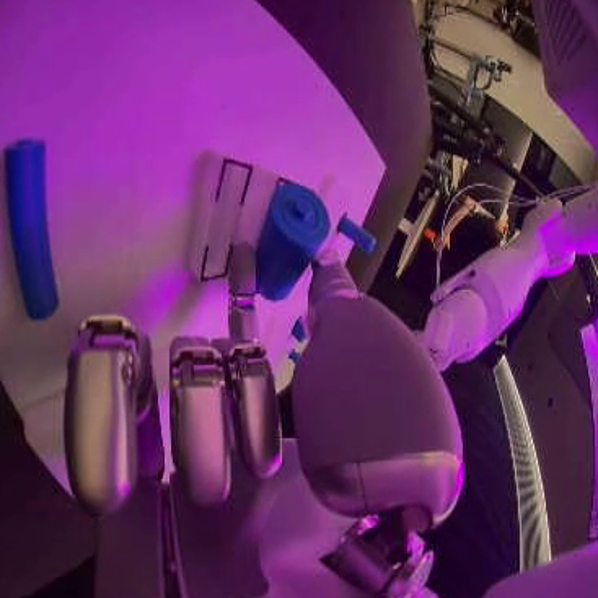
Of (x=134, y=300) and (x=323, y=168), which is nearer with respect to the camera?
(x=134, y=300)

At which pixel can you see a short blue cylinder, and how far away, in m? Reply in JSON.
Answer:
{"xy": [292, 237], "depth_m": 0.113}

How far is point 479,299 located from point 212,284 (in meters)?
0.40

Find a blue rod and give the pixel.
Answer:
(30,227)

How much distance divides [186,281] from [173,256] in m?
0.02

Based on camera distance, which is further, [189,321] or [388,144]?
[388,144]

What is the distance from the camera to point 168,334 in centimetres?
12.5

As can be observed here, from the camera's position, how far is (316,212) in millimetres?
125

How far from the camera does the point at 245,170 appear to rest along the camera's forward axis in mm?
104

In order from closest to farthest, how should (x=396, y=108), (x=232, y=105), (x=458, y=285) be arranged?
(x=232, y=105)
(x=396, y=108)
(x=458, y=285)

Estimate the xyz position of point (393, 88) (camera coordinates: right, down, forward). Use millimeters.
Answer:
(116, -201, 209)

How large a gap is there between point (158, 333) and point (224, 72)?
0.397 ft

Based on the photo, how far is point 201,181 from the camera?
0.10 metres

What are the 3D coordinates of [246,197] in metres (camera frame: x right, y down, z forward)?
(-0.028, -0.044, 0.114)

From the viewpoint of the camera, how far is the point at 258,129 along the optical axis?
0.11m

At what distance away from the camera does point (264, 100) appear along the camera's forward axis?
0.10m

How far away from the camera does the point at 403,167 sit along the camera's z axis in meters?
0.38

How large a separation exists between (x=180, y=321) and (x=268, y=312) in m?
0.10

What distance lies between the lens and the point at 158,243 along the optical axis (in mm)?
96
